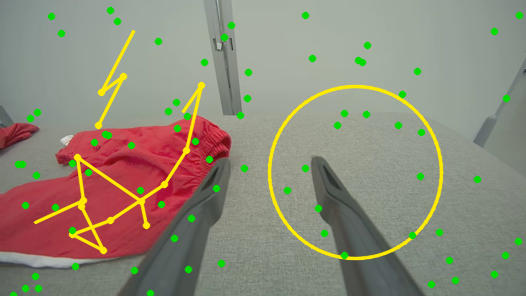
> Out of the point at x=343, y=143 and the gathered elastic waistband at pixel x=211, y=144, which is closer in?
The gathered elastic waistband at pixel x=211, y=144
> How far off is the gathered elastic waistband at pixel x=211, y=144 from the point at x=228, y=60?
About 52.0 cm
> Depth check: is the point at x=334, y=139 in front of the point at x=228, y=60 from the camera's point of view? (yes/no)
Yes
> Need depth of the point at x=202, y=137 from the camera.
About 24.3 cm
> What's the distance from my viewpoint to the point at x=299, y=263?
About 17.9 cm
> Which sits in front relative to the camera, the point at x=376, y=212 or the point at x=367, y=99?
The point at x=376, y=212
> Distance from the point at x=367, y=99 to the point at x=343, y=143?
About 48.2 cm
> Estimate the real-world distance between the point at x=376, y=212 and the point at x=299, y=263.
About 10.5 cm
